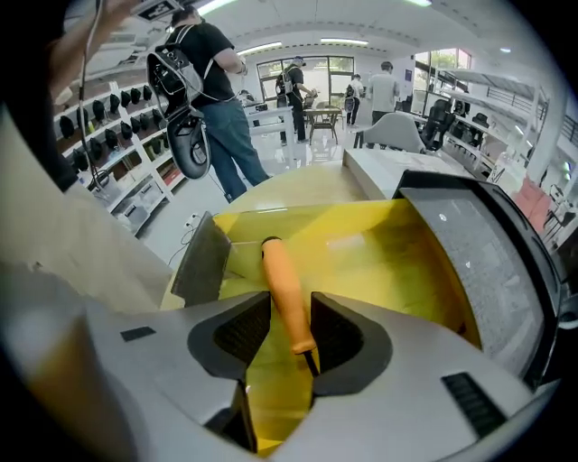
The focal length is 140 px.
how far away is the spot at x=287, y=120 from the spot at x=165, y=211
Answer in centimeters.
214.6
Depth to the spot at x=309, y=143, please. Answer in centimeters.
257.1
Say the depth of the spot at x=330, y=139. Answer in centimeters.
271.0
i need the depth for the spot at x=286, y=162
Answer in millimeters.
2051
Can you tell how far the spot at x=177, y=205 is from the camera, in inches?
66.9
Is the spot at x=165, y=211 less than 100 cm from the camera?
No
